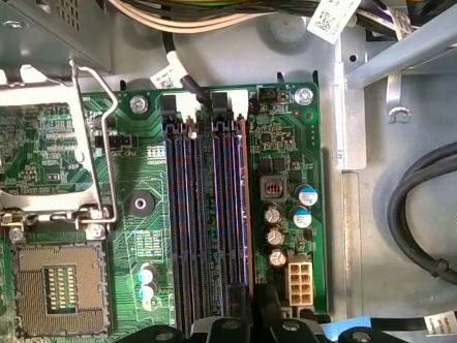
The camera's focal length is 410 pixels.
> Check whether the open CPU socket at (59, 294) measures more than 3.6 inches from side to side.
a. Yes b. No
b. No
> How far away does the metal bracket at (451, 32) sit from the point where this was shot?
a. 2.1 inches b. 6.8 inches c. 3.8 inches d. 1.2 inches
c. 3.8 inches
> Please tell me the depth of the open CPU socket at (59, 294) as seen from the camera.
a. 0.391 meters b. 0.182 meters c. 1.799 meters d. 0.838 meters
b. 0.182 meters
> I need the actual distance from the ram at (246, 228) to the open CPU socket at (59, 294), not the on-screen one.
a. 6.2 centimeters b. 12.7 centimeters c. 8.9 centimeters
c. 8.9 centimeters
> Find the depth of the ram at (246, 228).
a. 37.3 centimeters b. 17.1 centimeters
b. 17.1 centimeters
